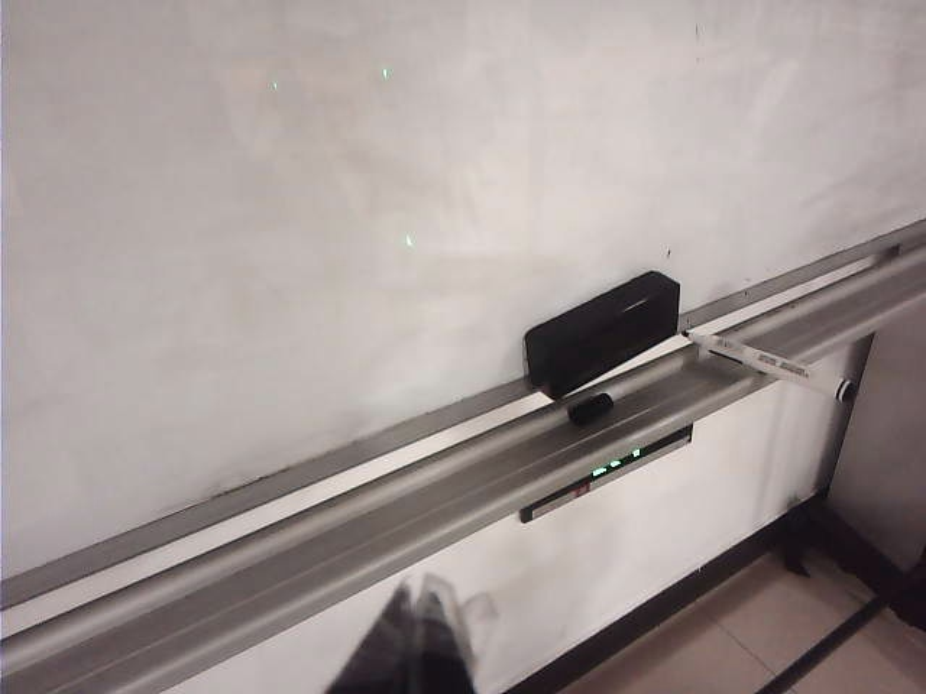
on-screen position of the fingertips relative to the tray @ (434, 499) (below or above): below
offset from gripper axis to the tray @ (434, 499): left: 21 mm, down: 224 mm
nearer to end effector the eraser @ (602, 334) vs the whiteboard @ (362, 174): the whiteboard
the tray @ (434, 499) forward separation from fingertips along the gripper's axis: 273 mm
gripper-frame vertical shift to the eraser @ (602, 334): down: 145 mm
